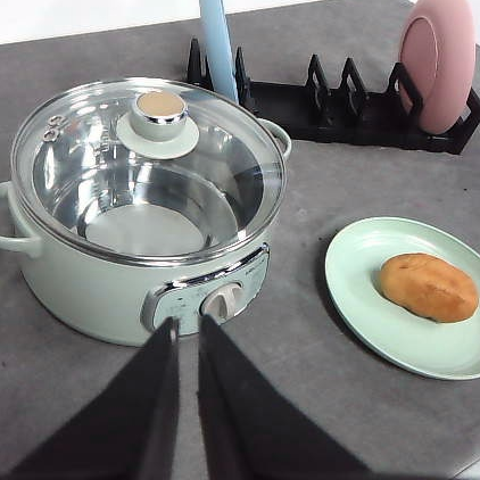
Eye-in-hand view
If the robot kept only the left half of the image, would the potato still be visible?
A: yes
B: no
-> B
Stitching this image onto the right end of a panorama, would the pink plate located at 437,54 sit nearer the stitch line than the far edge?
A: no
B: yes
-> A
